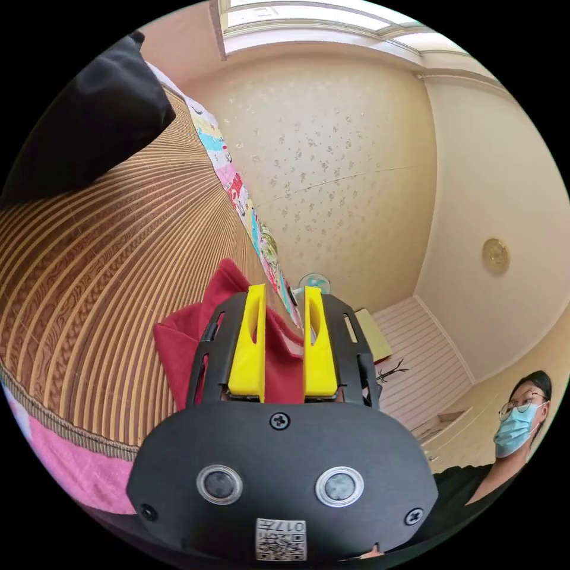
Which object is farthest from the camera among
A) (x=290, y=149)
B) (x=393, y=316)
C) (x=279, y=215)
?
(x=393, y=316)

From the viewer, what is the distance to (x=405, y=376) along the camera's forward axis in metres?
2.46

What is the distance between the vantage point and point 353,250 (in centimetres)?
229.2

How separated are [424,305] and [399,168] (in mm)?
3020

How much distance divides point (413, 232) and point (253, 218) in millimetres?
2583

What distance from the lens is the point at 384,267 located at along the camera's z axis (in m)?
2.66

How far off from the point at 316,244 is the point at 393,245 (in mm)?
1401

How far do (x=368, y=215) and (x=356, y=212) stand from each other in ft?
0.67

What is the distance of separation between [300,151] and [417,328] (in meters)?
3.80

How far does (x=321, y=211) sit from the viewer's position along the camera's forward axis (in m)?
1.81

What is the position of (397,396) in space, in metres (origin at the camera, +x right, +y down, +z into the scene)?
(2.020, 1.934, 2.303)

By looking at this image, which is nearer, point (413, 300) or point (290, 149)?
point (290, 149)

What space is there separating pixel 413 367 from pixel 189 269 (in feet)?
12.27

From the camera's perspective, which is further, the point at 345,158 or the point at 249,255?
the point at 345,158

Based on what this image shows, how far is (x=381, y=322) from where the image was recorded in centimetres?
337.9

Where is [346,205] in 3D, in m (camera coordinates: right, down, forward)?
(0.712, -1.040, 1.800)

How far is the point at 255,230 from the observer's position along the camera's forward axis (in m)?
1.37

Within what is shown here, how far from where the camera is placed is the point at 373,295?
10.264ft

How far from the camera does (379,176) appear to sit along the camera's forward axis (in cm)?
156.6

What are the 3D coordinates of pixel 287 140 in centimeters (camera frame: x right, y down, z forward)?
(0.0, -143.9, 121.3)

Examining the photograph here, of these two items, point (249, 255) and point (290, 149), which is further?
point (290, 149)

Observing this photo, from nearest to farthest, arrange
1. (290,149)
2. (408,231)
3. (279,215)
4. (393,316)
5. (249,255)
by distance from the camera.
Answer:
(249,255) < (290,149) < (279,215) < (408,231) < (393,316)

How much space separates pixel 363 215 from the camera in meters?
1.93
